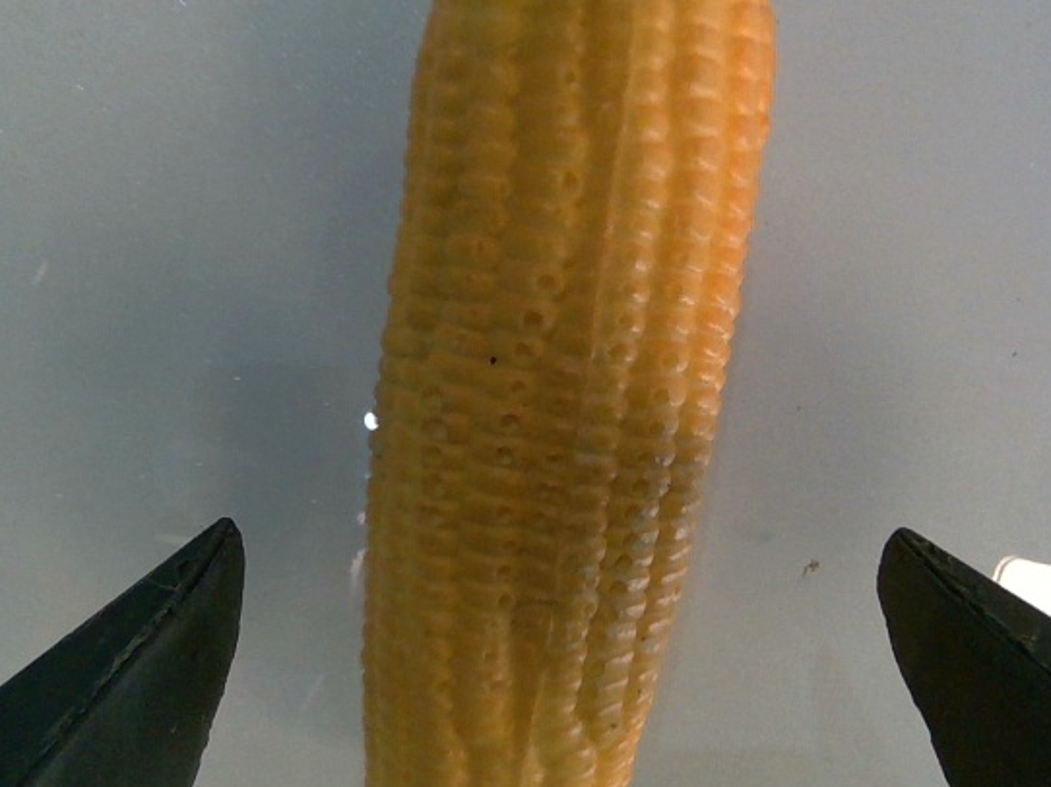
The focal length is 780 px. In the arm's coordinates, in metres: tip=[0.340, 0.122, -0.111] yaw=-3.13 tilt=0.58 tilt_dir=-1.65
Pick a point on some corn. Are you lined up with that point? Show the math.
Corn: pixel (565, 351)
Where the gripper would land: (557, 552)
Error right in the image ≈ -0.002 m
Error up in the image ≈ 0.026 m
Image right, in the arm's axes = (cos(yaw), sin(yaw)) = (cos(-3.13), sin(-3.13)) = (-1.000, -0.012)
Image up, in the arm's axes = (-sin(yaw), cos(yaw)) = (0.012, -1.000)
Move = error right × image right + error up × image up = -0.002 × (-1.000, -0.012) + 0.026 × (0.012, -1.000) = (0.002, -0.026) m
Goal = tip + move = (0.340, 0.122) + (0.002, -0.026) = (0.342, 0.096) m
Length of the move = √(0.002² + (-0.026)²) = 0.026 m
Lined up (within 0.02 m)? 0.026 ≥ 0.02, so no
